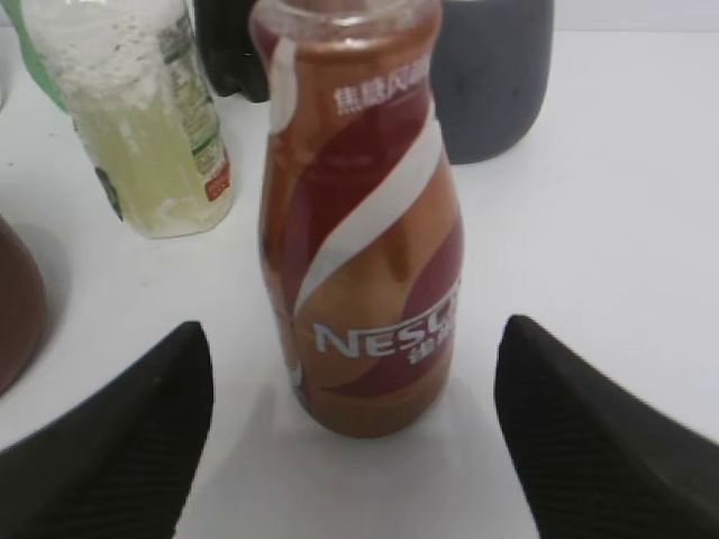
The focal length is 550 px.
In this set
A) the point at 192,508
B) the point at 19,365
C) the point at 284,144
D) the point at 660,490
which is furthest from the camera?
the point at 19,365

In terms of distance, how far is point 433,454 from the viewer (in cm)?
17.6

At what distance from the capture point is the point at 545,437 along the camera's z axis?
95 millimetres

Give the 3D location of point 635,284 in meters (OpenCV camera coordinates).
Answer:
(0.108, 0.014, 0.219)

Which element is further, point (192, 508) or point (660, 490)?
point (192, 508)

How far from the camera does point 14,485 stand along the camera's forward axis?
6.6 centimetres

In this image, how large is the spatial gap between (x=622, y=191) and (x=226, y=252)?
0.183m

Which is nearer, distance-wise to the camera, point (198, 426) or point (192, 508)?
point (198, 426)

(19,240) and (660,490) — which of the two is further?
(19,240)

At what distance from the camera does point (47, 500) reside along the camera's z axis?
0.063 meters

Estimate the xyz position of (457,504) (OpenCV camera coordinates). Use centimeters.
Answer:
(2.8, 7.6, 16.5)

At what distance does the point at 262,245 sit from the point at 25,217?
0.188m

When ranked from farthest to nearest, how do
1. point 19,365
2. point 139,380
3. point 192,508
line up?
1. point 19,365
2. point 192,508
3. point 139,380

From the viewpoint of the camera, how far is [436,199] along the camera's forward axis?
0.127 meters

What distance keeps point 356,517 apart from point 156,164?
14.9 centimetres

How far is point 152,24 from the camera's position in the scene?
188 mm

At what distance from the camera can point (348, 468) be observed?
0.174 m

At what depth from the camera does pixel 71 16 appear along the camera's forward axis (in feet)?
0.586

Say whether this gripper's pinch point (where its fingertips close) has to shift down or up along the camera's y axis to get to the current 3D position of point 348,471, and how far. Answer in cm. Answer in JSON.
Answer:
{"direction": "down", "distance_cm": 4.4}

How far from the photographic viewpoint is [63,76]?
0.192 m

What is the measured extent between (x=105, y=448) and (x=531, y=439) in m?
0.071

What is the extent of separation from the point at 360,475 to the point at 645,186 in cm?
18.6

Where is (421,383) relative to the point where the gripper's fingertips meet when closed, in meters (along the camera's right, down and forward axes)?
(0.019, 0.014, 0.040)

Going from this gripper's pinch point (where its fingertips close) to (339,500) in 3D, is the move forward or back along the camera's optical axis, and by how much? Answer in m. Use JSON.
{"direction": "forward", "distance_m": 0.047}

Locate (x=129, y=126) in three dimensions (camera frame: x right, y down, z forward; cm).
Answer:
(-8.6, -4.5, 20.6)

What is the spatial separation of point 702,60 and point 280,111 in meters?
0.325

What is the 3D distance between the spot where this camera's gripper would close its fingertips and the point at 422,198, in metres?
0.040
